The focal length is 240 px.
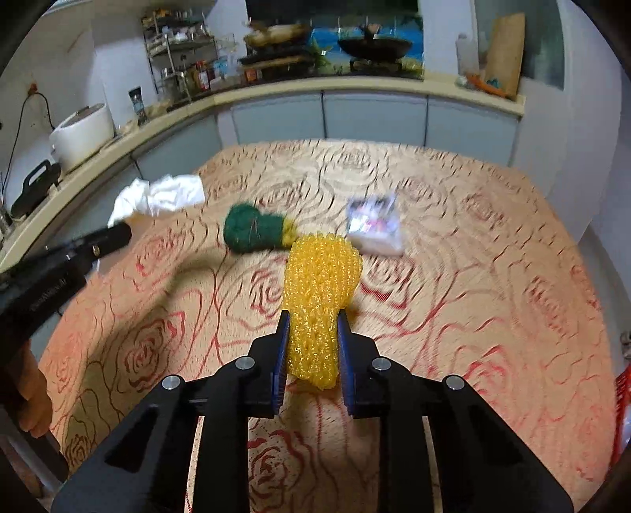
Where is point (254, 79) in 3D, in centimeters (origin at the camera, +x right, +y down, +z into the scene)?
(-32.2, -98.0, 103.5)

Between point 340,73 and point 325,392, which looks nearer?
point 325,392

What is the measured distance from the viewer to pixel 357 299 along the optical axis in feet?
0.599

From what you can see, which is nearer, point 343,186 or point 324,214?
point 324,214

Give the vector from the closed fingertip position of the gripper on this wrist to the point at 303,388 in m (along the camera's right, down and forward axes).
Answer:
(-0.008, 0.046, 0.010)

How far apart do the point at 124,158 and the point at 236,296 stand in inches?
23.30

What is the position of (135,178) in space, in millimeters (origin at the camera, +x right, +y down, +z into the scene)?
(-495, -223, 516)

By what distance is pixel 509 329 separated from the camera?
0.140m

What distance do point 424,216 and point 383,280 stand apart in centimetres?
10.4

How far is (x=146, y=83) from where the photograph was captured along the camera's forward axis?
0.709m

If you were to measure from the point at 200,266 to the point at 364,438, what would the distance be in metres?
0.209

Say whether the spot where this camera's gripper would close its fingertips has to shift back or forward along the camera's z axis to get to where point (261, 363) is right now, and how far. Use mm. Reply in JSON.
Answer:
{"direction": "back", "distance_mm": 51}

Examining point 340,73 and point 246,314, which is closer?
point 246,314

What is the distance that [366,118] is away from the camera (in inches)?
28.58

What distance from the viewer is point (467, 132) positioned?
25.64 inches

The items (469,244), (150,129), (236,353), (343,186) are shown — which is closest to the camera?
(236,353)

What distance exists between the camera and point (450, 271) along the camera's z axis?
0.620 feet

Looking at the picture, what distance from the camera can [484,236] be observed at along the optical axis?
0.699 feet

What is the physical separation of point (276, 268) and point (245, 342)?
2.86 inches

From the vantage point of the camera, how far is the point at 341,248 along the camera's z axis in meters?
0.140

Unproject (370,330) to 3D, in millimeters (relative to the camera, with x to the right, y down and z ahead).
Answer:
(40, 50, 163)

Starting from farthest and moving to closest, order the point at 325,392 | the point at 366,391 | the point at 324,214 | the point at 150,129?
the point at 150,129
the point at 324,214
the point at 325,392
the point at 366,391

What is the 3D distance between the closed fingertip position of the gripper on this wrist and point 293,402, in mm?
55

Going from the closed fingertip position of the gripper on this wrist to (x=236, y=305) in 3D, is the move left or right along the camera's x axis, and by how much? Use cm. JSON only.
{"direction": "left", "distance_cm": 6.5}

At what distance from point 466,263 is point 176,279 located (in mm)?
281

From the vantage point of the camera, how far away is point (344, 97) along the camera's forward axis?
0.689 m

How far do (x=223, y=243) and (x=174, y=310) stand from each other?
9.0 cm
